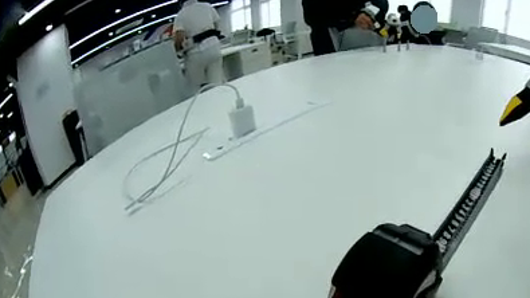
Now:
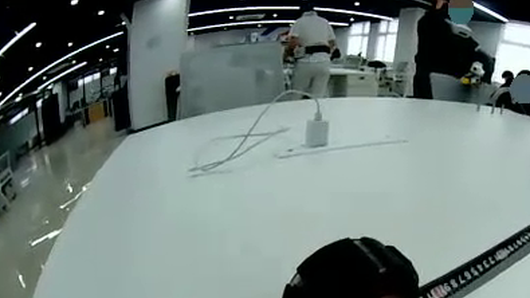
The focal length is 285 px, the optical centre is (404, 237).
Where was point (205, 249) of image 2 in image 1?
[186, 289]
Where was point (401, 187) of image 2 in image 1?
[349, 151]
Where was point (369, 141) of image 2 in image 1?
[295, 113]
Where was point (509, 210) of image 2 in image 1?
[458, 146]
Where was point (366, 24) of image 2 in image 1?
out of view
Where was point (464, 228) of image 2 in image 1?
[428, 177]
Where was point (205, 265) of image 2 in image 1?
out of view
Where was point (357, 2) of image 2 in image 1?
out of view
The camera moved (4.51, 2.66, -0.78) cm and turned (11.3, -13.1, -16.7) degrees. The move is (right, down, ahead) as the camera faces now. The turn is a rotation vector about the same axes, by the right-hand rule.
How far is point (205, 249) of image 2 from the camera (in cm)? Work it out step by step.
Same point in image 1: (186, 289)
Lens distortion: too large to triangulate
Depth by eye ≈ 25.2 cm
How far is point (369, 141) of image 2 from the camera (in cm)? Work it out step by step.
Same point in image 1: (295, 113)
Lens distortion: too large to triangulate
Depth by eye ≈ 59.3 cm
